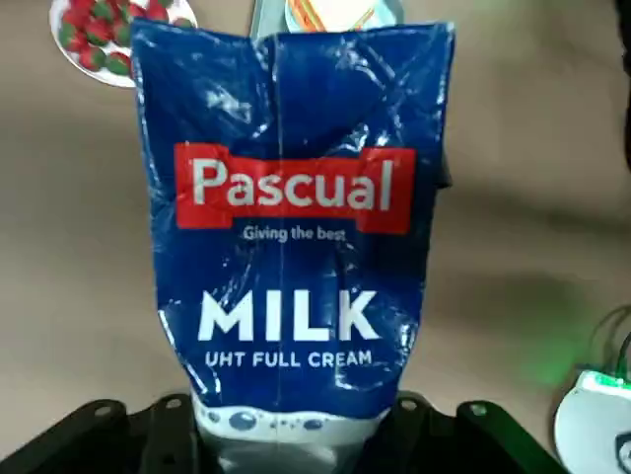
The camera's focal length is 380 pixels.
distance from camera to point (483, 18) in cm? Reply in plain English. About 73.0 cm from the camera.
How far back from the lens is point (434, 237) in cm? Reply in plain English. Looks like 60.8 cm.
What is the Euclidean distance between point (303, 427) and point (483, 18) in cm? Reply in plain English. Somewhere around 86.3 cm.
Work out how far point (595, 119) is from the camera's viewpoint. Report lengths in cm. Reply in plain English. Point (595, 119) sits about 75.3 cm away.
Depth estimate for point (305, 147), please. Report lengths in cm. Reply in plain English. Close to 7.2 cm.
the depth at point (303, 427) in cm? Reply in plain English. About 8.4 cm.
How far is point (488, 382) from point (305, 147) in cm? Reply in plain English. I'd say 62.0 cm.
Which of the two, point (488, 382) or point (114, 199), is further from the camera? Reply in plain English. Looks like point (488, 382).
